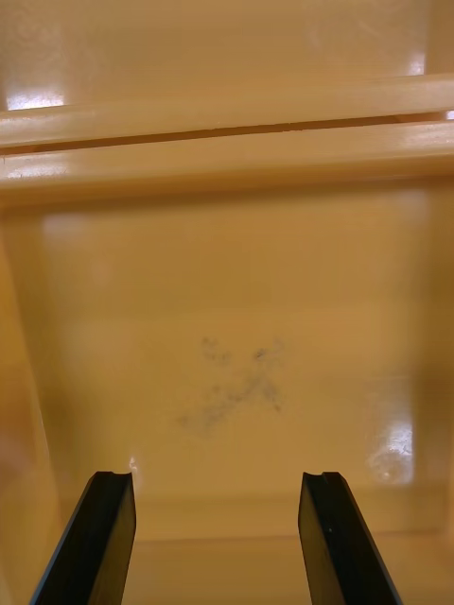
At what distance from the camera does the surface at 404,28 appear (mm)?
approximately 210 mm

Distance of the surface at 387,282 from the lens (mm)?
approximately 243 mm

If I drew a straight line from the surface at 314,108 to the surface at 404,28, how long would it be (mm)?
approximately 107 mm

